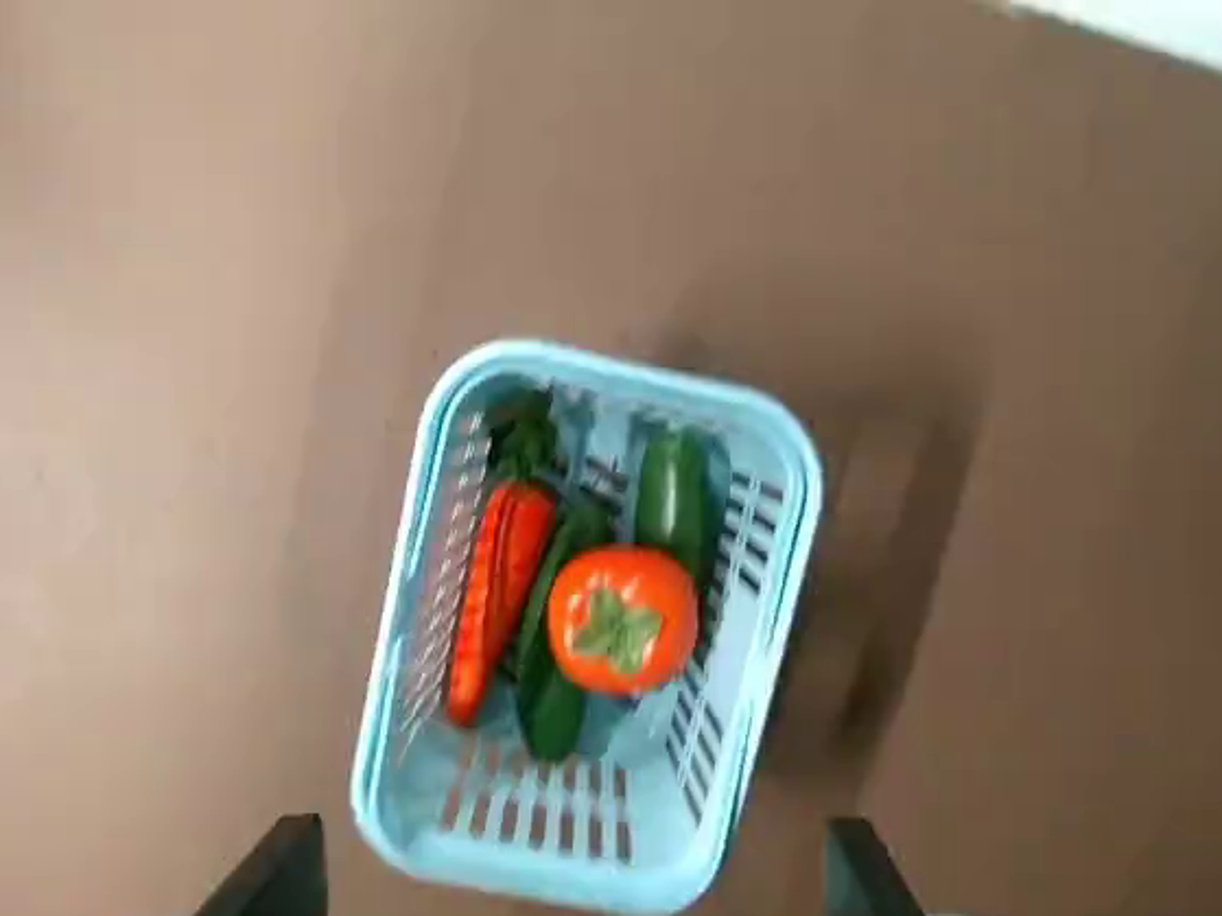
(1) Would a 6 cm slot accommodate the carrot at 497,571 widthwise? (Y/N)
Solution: Y
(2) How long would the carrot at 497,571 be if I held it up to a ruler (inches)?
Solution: 6 in
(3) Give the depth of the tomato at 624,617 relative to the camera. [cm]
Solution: 48 cm
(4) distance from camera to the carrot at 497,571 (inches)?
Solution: 21 in
